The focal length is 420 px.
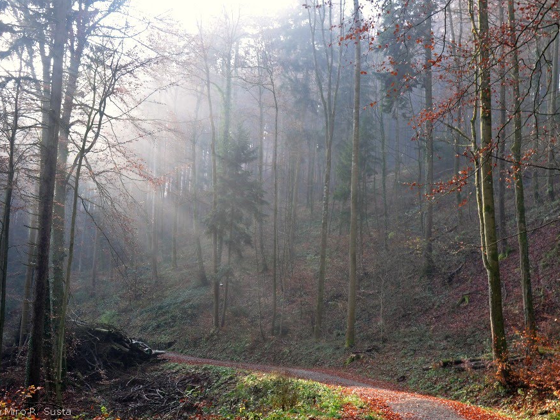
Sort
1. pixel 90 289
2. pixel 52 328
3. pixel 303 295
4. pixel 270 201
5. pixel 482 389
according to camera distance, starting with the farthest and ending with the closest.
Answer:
pixel 270 201 → pixel 90 289 → pixel 303 295 → pixel 52 328 → pixel 482 389

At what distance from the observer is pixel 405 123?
46953mm

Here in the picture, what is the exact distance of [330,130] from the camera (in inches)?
715

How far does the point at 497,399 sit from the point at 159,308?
828 inches

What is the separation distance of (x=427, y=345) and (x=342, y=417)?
9244 millimetres

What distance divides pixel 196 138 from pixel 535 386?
28755 mm

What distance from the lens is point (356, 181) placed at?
16722 mm

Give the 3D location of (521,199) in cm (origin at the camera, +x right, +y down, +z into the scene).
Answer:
(643, -27, 1099)

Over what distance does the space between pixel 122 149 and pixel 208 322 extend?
13471 mm

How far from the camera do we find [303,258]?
2750cm

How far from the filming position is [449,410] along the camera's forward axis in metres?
7.46

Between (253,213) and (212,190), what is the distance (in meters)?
2.65

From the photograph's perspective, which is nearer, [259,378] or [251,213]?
[259,378]

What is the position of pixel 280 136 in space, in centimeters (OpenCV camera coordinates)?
(8, -672, 3828)

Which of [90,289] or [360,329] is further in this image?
[90,289]

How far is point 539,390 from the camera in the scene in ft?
26.4

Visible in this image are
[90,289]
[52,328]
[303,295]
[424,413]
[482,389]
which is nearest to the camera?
[424,413]

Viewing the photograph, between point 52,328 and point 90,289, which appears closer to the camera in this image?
point 52,328

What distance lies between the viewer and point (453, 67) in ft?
21.0

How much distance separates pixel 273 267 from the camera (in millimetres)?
19436

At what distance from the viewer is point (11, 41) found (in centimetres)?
1189

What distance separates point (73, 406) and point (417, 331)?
1184cm

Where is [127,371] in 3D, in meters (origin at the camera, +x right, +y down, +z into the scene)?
(-5.02, 5.32, 13.99)
